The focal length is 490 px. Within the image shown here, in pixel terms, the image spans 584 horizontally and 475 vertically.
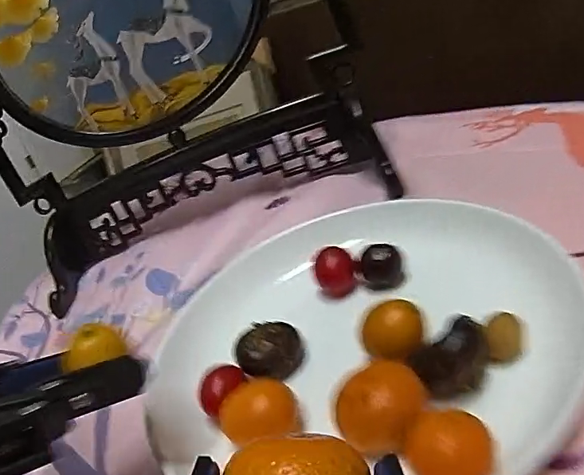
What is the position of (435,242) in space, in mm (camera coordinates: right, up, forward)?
(98, -1, 329)

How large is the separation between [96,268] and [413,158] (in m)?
0.37

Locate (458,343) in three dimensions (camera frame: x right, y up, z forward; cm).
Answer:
(7.7, -4.7, 21.2)

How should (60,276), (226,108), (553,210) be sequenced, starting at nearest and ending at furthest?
(553,210) → (60,276) → (226,108)

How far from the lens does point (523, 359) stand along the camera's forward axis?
0.754ft

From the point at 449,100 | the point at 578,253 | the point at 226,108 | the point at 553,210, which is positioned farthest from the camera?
the point at 226,108

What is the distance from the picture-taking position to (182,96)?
0.47m

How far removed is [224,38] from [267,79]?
780 mm

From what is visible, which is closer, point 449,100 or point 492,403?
point 492,403

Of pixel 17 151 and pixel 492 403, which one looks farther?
pixel 17 151

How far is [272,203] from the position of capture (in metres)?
0.51

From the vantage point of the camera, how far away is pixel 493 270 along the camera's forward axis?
29.0 centimetres

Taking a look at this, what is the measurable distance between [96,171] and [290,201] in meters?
1.24

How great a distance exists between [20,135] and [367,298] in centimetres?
136.3

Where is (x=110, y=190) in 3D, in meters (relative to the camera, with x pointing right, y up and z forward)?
(-0.198, 0.058, 0.515)

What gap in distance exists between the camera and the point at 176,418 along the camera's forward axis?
0.26m

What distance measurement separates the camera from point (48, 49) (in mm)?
430

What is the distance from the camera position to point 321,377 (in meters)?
0.27

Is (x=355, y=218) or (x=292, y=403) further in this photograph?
(x=355, y=218)

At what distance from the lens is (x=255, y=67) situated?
3.898 ft

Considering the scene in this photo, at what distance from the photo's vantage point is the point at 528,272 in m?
0.27

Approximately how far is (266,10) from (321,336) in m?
0.32

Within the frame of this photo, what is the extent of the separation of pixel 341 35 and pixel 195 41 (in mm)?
137
